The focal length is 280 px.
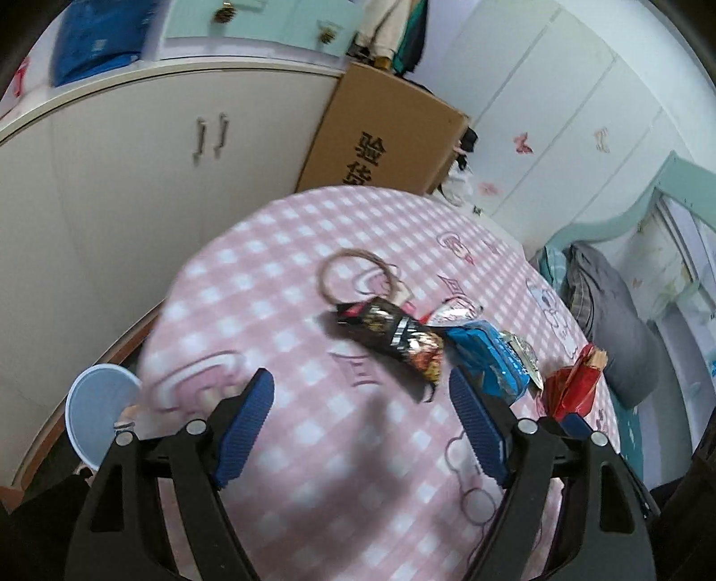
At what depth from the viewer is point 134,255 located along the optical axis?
20.46 inches

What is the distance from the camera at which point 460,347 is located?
0.189 metres

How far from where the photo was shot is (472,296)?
26.5 centimetres

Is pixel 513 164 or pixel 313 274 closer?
pixel 313 274

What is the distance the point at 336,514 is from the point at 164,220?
2.412 feet

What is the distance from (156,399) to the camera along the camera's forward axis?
102mm

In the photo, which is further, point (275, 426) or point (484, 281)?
point (484, 281)

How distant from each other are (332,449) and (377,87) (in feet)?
3.229

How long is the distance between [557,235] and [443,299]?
5.281ft

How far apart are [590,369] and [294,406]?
24.6 centimetres

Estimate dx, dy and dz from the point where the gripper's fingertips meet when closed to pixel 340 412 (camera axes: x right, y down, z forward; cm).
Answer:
(-1.0, 2.8, 1.1)

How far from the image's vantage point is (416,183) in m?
0.894

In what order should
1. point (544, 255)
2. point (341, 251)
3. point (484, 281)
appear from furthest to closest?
point (544, 255) > point (484, 281) > point (341, 251)

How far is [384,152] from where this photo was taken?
862mm

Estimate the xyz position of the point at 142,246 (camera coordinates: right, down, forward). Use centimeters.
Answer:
(-55.5, -13.3, 53.3)

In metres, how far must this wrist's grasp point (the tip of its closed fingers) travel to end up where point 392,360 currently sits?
0.051

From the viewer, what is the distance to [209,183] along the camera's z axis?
2.075ft

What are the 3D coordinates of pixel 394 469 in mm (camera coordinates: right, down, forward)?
(19, 95, 131)

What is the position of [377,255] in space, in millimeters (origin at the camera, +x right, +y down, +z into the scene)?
(15, -37, 236)

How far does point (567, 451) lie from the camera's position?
0.198 ft

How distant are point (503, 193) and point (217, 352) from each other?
166.9 cm

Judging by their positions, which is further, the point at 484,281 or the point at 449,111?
the point at 449,111

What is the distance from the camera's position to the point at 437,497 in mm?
127

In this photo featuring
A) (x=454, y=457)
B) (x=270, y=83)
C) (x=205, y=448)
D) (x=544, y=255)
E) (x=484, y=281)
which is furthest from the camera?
(x=544, y=255)

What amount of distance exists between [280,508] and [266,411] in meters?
0.051

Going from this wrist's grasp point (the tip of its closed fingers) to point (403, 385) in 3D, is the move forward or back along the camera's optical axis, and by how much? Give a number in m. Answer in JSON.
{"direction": "forward", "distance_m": 0.038}

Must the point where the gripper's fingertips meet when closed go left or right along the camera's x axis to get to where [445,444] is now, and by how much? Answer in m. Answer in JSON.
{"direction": "right", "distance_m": 0.055}
